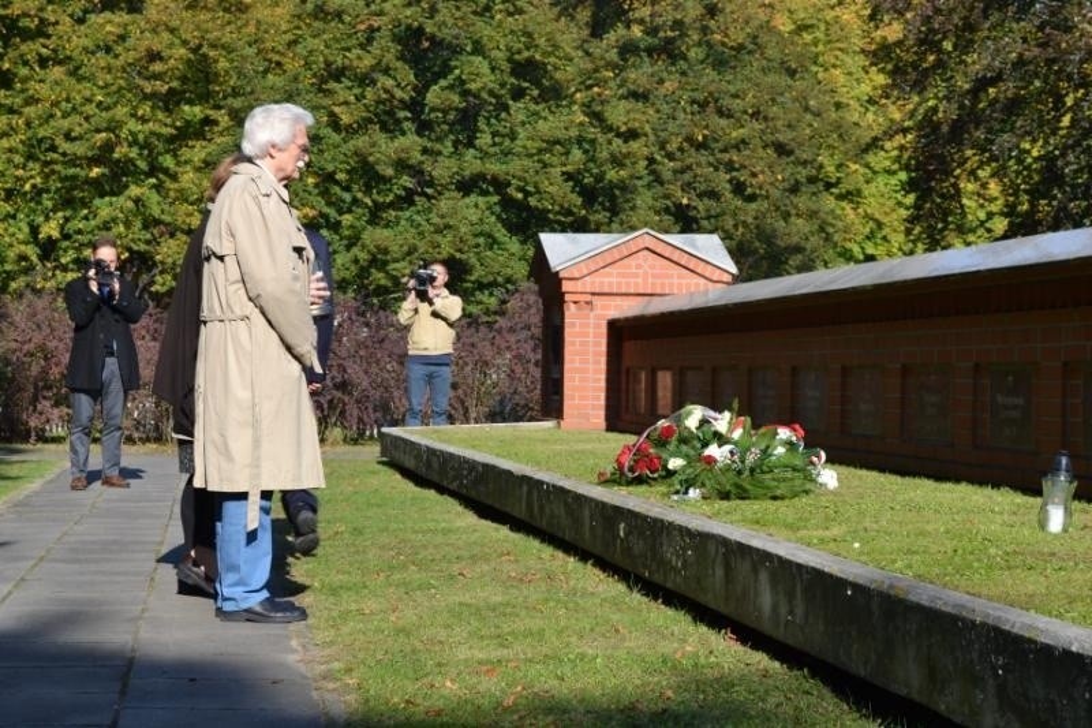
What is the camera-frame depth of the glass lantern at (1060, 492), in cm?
784.4
